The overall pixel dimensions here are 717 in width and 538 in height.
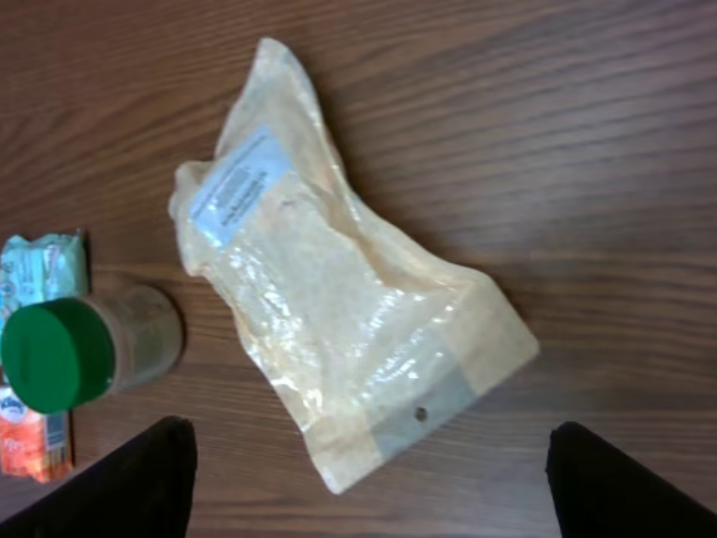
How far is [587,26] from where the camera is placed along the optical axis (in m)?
0.229

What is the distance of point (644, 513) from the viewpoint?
6.4 cm

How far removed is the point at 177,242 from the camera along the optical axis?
1.134 ft

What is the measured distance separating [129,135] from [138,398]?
0.197 metres

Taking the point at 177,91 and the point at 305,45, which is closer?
the point at 305,45

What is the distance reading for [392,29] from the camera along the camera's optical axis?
0.268 meters

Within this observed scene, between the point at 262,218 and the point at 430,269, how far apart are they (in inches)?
3.97

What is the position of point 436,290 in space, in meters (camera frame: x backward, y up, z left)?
(-0.251, -0.011, -0.041)

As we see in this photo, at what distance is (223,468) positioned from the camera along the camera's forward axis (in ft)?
1.164

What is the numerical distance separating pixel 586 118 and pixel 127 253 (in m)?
0.318

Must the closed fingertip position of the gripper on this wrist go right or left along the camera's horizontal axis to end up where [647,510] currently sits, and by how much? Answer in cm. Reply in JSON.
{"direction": "right", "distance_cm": 3.5}

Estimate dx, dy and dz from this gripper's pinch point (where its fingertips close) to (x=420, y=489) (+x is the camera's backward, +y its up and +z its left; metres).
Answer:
(-0.200, -0.101, -0.034)

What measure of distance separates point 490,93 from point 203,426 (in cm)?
29.5

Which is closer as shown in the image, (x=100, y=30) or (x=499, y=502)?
(x=499, y=502)

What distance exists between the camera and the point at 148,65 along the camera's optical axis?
1.107 feet

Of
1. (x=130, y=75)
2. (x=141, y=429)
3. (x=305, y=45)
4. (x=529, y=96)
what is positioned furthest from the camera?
(x=141, y=429)

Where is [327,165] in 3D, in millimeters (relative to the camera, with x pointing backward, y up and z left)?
(-265, 56, 16)

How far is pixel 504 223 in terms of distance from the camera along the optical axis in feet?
0.842

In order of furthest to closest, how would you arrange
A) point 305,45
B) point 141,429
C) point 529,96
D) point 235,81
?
point 141,429 > point 235,81 > point 305,45 > point 529,96

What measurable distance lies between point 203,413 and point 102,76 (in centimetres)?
25.3

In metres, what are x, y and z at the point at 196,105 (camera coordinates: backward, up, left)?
(-0.326, 0.109, 0.107)

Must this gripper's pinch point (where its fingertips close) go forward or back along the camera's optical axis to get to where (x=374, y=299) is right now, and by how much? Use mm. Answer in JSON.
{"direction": "forward", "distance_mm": 165}

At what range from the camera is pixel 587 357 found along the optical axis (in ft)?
0.815

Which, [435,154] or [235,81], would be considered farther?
[235,81]

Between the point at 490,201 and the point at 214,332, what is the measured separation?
0.681 feet

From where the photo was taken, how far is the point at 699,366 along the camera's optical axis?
0.750 ft

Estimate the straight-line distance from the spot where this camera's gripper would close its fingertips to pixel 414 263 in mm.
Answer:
164
